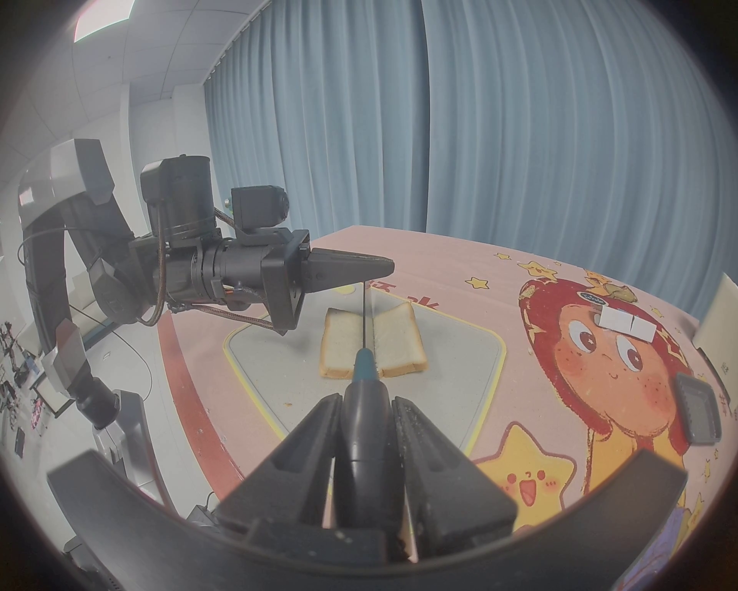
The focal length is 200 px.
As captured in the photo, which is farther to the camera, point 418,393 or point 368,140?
point 368,140

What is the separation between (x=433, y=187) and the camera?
836mm

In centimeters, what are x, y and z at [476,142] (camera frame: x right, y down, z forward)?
(45.5, -65.3, 65.3)

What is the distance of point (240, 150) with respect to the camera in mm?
1582

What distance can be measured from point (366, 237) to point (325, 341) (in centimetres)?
39.1

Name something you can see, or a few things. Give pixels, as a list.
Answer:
- dark grey plate (699, 407)

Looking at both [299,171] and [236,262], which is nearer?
[236,262]

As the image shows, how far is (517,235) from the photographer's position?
2.442ft

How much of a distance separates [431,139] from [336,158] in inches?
25.61

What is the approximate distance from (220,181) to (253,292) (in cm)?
321.0

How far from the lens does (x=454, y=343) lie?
0.608 feet

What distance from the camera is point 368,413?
2.87 inches

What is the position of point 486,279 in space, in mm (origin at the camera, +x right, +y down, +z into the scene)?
(187, -26, 291)

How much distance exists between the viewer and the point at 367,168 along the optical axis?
103.7 centimetres

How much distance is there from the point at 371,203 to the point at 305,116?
2.644 ft

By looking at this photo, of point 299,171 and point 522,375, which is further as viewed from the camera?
point 299,171

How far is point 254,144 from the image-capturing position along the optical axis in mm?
1433

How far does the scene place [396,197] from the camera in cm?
100.7
